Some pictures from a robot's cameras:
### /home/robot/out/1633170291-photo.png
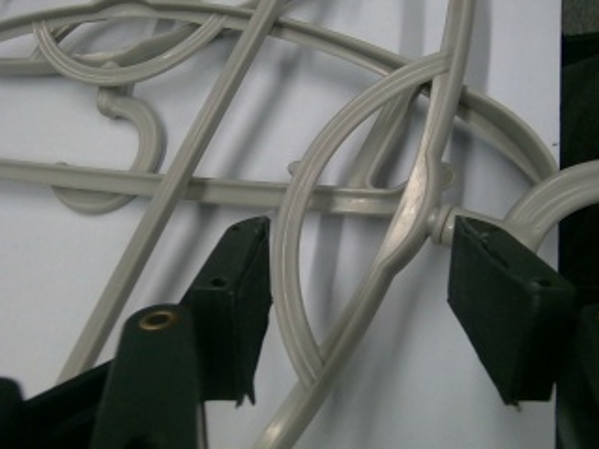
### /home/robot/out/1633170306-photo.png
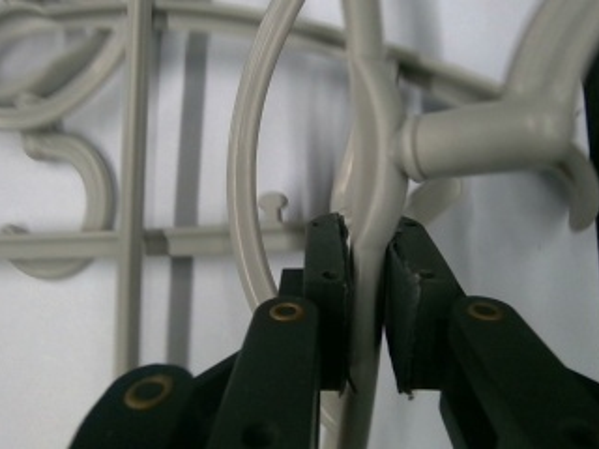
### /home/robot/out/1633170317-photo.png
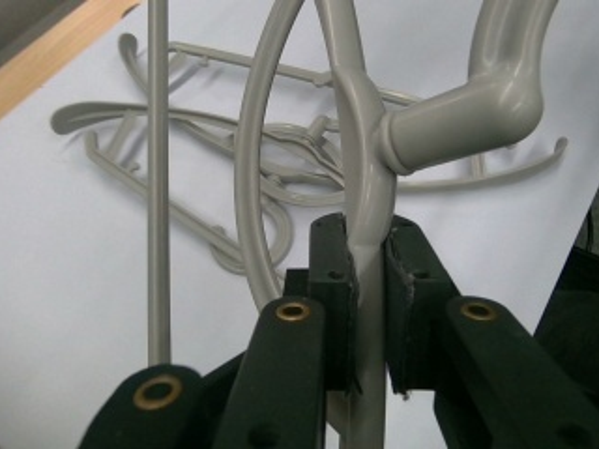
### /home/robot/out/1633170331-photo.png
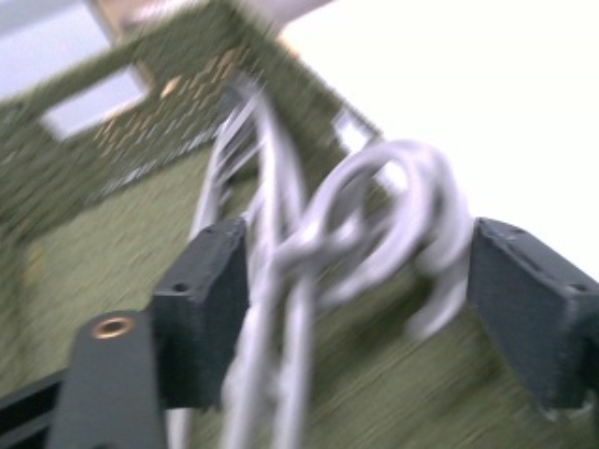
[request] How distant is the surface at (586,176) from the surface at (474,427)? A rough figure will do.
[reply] Best guess: 197 millimetres.
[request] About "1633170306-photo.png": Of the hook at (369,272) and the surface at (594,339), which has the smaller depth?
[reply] Going with the hook at (369,272).
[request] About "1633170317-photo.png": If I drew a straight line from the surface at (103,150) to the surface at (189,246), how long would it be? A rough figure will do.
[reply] They're about 134 millimetres apart.
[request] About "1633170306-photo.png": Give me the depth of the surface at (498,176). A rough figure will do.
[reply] Somewhere near 125 millimetres.
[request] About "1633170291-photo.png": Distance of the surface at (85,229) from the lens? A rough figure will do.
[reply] It's roughly 205 millimetres from the lens.
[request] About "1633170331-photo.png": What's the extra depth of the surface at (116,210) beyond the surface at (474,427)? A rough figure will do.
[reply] By about 149 millimetres.
